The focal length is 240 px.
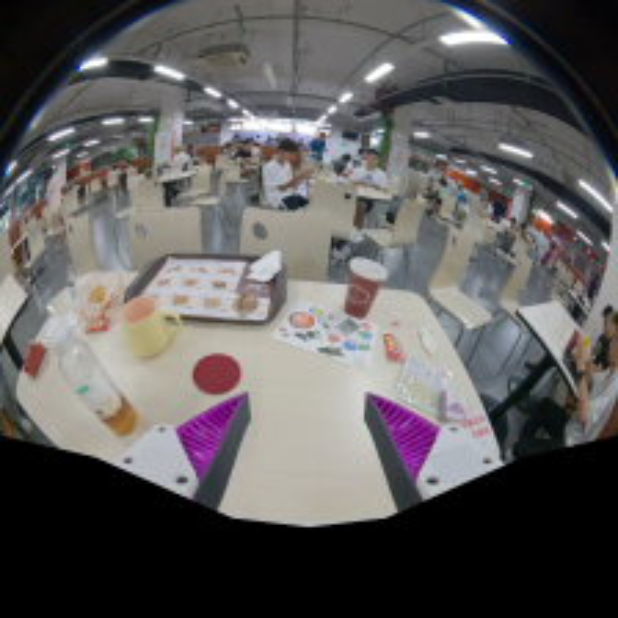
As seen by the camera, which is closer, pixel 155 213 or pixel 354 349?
pixel 354 349

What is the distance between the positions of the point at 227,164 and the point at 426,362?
4.60 m

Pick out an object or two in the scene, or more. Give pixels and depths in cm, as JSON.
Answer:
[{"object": "tray", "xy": [208, 288], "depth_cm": 58.0}, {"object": "red cup", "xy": [362, 288], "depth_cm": 53.0}, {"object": "pale table", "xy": [304, 401], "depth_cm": 38.6}, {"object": "yellowish cup", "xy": [147, 332], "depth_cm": 36.1}, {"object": "yellow label", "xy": [120, 417], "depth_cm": 23.7}]

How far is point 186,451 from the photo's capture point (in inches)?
3.12

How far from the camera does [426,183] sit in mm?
5368

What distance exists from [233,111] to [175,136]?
203.0cm

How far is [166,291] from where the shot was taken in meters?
0.55

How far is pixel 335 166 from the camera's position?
154.78 inches

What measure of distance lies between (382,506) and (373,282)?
43.6 cm

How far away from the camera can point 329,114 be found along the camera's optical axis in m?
5.77

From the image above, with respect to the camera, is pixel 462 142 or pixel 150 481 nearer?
pixel 150 481

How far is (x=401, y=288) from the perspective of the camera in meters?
2.46

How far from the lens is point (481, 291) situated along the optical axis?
108.02 inches

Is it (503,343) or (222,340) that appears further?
(503,343)

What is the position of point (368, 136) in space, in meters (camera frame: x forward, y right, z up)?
(6.056, 1.873, 5.459)

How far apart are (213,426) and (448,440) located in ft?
0.37

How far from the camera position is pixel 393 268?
2814 millimetres

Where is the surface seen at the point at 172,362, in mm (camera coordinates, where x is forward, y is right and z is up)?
(398, -261, -104)
